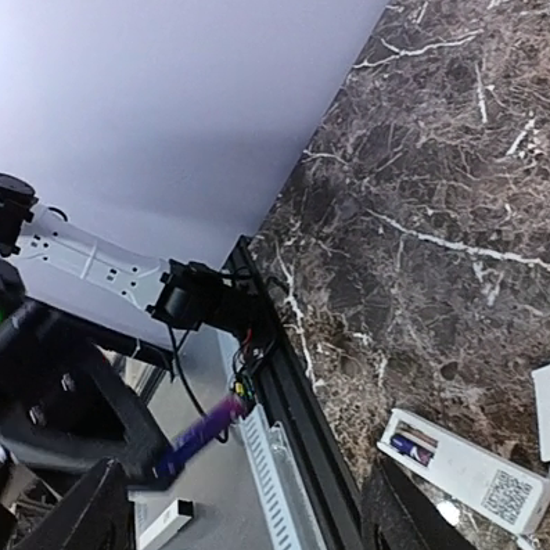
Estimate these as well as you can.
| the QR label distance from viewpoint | 22.1 cm |
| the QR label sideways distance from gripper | 15.4 cm right |
